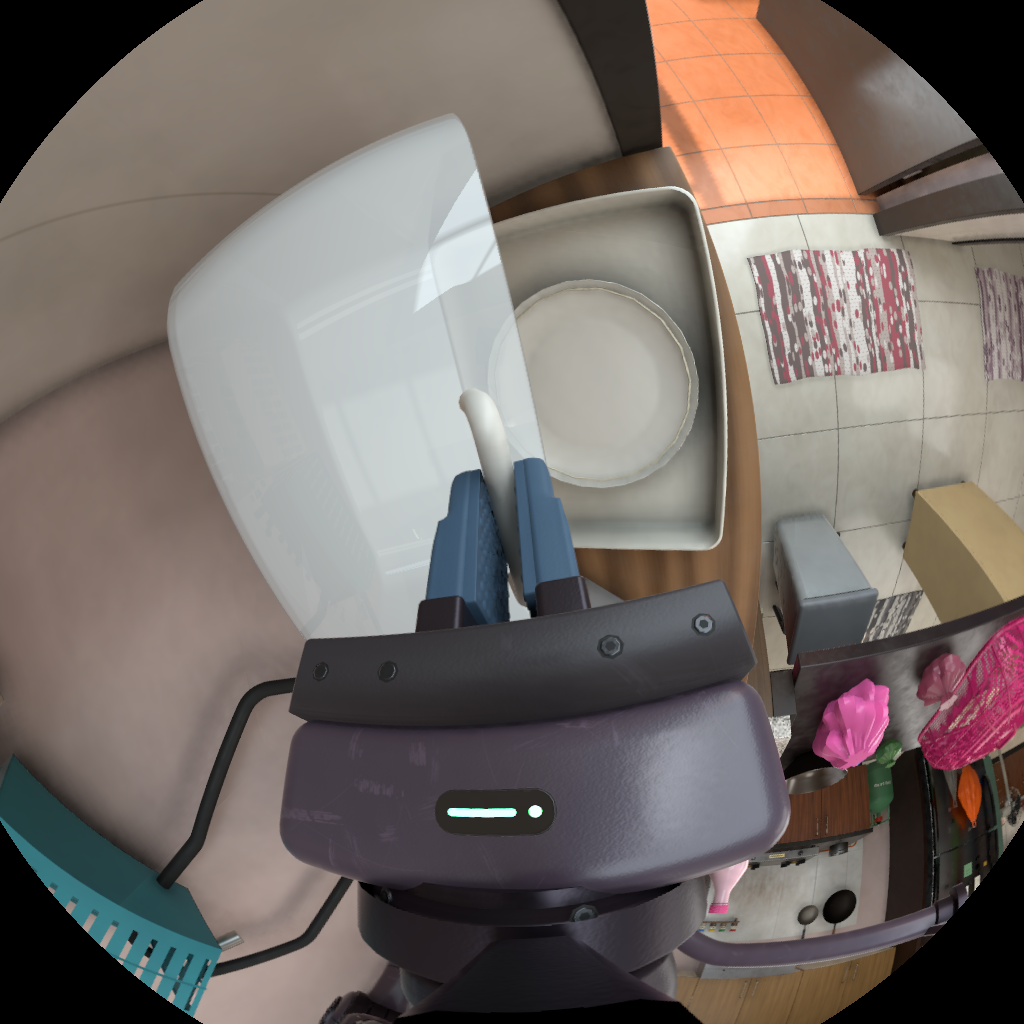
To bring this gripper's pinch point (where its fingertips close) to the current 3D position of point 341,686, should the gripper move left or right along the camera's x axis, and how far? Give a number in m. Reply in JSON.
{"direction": "left", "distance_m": 0.034}

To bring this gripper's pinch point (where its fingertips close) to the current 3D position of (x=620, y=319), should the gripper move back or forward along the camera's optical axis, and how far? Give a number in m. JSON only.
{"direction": "forward", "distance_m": 0.156}

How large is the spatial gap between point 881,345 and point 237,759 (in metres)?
1.70

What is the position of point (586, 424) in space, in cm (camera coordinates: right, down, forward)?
(7.6, -8.9, 35.5)

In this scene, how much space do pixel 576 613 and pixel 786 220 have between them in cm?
128.9

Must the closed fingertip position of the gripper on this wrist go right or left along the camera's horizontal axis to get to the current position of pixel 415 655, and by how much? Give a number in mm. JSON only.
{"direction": "left", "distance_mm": 18}

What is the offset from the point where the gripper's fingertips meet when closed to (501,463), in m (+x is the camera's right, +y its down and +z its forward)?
(-0.002, -0.012, -0.021)

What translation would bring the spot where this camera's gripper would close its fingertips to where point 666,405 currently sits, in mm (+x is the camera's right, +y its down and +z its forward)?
(147, -98, 179)

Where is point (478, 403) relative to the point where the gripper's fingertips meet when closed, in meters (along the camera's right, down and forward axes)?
(-0.009, -0.031, -0.024)

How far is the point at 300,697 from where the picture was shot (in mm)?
62

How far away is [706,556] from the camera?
1.334ft

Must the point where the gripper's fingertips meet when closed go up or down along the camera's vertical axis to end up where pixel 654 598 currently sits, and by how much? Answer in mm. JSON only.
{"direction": "down", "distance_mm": 19}

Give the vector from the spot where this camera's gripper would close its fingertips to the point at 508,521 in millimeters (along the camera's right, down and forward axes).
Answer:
(0, 6, -12)

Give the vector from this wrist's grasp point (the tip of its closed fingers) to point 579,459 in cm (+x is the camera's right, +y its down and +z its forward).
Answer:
(7.2, -5.3, 24.3)

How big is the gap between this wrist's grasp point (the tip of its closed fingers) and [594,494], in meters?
0.31

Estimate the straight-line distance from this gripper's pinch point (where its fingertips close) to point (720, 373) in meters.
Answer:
0.26

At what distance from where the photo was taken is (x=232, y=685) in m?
0.26

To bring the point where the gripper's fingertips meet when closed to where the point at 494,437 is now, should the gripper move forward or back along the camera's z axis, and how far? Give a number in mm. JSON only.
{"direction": "back", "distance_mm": 24}

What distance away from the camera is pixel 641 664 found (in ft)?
0.18

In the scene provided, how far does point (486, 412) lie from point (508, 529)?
0.04 meters
